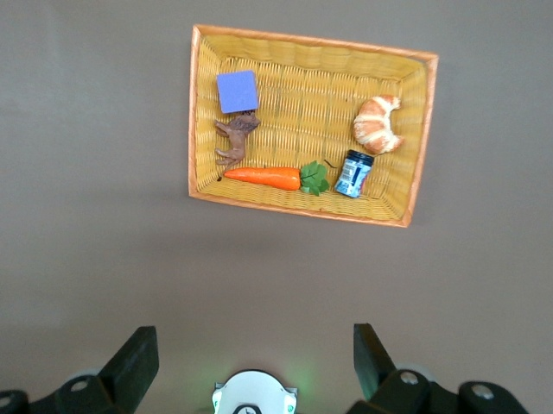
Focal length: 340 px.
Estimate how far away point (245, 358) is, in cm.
71.6
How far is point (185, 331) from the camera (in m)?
0.71
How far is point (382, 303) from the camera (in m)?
0.68
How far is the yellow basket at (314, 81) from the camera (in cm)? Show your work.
Actual size ≈ 39.3 cm
Edge pixels: (190, 112), (426, 140)
Size in pixels = sqrt((426 - 190)^2 + (140 - 112)^2) = 238 px
Depth = focal length * actual size / size in pixels = 340 * 39.3 / 238 = 56.1 cm
